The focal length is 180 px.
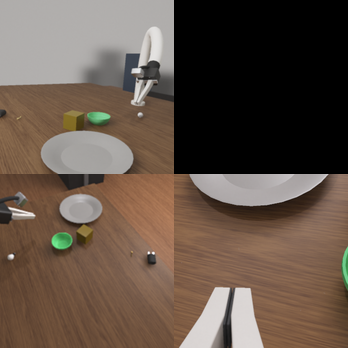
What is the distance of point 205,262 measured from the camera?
24.6cm

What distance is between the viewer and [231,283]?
231mm

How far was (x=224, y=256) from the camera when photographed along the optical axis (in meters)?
0.248

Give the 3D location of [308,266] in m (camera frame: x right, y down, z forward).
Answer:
(0.060, 0.007, 0.235)

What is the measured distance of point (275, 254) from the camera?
0.804 feet

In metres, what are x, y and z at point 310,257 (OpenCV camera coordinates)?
(0.064, -0.005, 0.240)

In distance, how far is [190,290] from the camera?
0.753ft

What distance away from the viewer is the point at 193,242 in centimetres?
26.2

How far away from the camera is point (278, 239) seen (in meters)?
0.255

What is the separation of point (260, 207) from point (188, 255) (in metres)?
0.131

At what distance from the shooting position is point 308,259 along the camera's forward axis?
0.239 metres

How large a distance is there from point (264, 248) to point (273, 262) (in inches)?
0.95

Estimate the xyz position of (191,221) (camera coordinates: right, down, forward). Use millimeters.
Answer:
(-109, -62, 279)

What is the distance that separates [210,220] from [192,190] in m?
0.078

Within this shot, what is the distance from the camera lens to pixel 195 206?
0.959 ft

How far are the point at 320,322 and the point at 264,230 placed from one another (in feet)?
0.456
